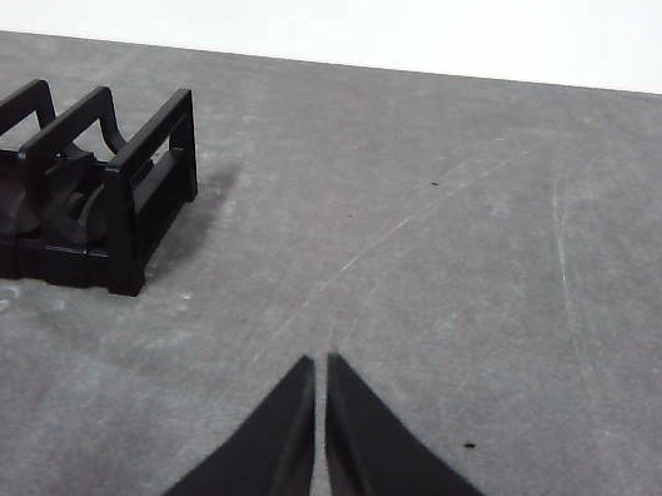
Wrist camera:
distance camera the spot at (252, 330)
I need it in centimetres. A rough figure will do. 30 centimetres
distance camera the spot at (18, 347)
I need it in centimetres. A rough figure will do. 27 centimetres
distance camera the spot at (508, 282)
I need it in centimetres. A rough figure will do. 35 centimetres
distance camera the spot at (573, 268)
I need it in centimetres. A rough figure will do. 37 centimetres
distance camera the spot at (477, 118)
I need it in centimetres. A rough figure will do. 58 centimetres
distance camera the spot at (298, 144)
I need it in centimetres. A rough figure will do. 49 centimetres
